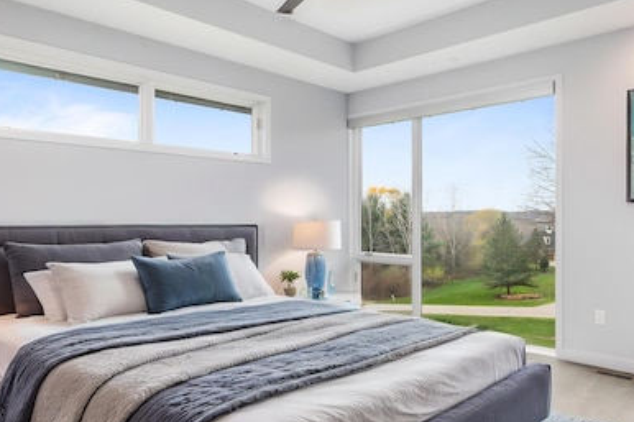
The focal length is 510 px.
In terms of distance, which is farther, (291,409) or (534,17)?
(534,17)

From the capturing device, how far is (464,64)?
461 cm

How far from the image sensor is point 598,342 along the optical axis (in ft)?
12.6

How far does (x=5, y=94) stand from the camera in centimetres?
340

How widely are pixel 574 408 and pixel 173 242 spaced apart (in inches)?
116

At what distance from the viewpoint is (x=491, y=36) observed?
3911 millimetres

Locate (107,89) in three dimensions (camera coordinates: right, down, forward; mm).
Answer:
(-1569, -907, 3896)

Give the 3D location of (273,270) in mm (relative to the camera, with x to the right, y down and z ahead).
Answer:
(-407, 564, 4818)

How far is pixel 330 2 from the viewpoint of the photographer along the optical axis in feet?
13.0

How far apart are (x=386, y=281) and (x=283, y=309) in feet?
8.20

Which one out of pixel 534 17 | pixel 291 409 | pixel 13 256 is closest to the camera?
pixel 291 409

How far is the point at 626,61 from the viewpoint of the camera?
146 inches

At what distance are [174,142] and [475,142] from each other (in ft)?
8.94

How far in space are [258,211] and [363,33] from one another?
6.07 ft

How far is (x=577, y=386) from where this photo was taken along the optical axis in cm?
342

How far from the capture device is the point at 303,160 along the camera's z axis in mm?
5116

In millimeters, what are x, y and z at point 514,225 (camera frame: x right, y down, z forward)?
(1771, 137, 4545)

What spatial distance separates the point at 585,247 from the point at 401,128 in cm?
217

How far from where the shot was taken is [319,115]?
5.30 meters

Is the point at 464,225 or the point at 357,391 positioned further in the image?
the point at 464,225

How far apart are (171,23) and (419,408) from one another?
3.10 metres

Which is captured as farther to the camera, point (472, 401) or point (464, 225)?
point (464, 225)

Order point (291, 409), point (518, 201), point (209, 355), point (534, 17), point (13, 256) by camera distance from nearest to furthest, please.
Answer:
point (291, 409) < point (209, 355) < point (13, 256) < point (534, 17) < point (518, 201)
